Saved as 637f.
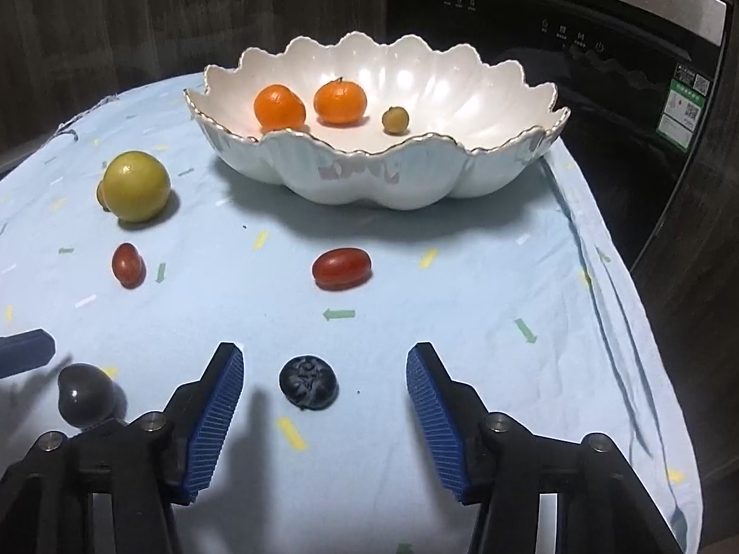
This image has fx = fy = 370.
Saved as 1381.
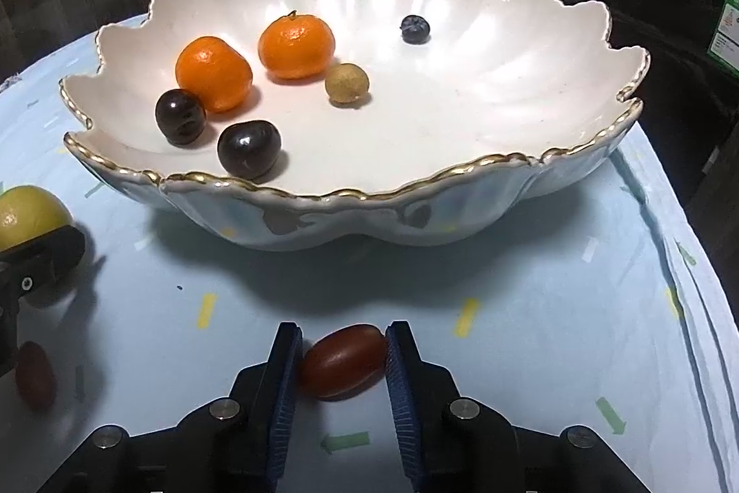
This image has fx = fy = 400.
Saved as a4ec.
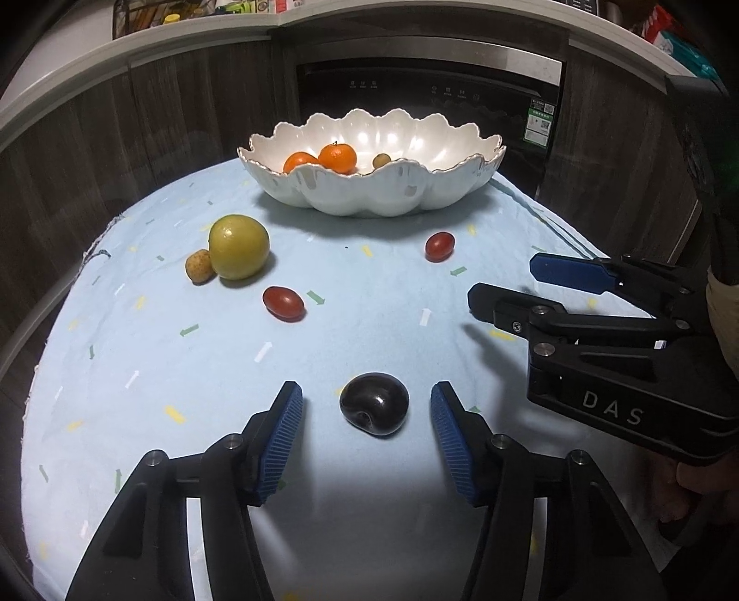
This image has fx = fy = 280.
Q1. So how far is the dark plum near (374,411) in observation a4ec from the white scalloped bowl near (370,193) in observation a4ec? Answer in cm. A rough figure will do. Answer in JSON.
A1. {"answer_cm": 15}

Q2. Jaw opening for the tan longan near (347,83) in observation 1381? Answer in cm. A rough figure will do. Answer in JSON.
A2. {"answer_cm": 2}

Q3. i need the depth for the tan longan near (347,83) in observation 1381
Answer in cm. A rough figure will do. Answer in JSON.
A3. {"answer_cm": 19}

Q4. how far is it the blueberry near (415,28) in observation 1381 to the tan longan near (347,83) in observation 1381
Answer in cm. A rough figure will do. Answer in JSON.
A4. {"answer_cm": 9}

